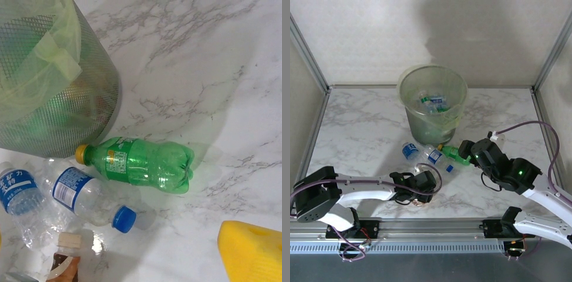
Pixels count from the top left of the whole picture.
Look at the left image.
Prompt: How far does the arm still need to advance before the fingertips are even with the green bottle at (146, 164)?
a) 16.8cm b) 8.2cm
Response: a)

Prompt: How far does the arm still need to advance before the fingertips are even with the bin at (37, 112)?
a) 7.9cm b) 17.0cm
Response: b)

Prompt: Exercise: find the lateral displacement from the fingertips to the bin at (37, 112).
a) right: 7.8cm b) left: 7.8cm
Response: b)

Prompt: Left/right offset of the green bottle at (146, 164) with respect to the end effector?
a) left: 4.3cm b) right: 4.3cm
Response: b)

